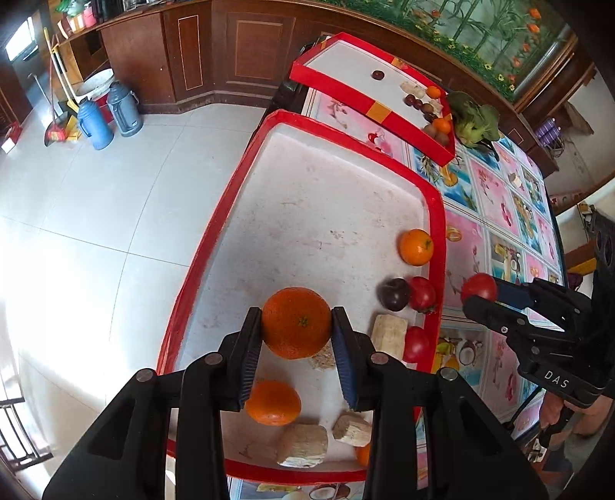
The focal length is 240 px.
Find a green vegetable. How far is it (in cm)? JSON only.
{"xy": [475, 122], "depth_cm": 27.9}
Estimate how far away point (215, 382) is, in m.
0.07
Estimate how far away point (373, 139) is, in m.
0.27
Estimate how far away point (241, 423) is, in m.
0.14
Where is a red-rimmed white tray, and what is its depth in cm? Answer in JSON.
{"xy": [314, 209], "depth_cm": 20.5}
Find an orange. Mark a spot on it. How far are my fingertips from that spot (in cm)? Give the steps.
Where the fingertips would meet: at (295, 313), depth ~ 13.1 cm
Orange: at (295, 320), depth ~ 10.0 cm
Forward = object depth - fingertip depth = 10.0 - 13.1 = -3.1 cm
Right of the fingertips ~ 0.0 cm
Down from the fingertips ~ -0.5 cm
Distance = sqrt(forward**2 + right**2 + down**2) = sqrt((-3.1)**2 + 0.0**2 + (-0.5)**2) = 3.1 cm
